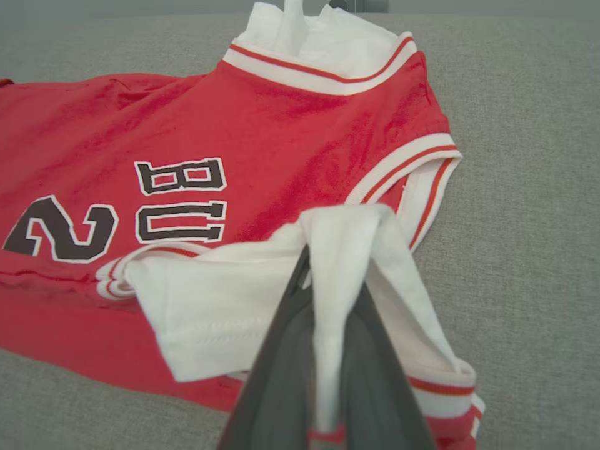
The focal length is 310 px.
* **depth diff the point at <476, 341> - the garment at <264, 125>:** -64 mm
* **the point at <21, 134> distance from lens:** 244 mm
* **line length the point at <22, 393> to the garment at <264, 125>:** 211 mm
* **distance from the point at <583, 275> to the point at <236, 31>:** 333 mm
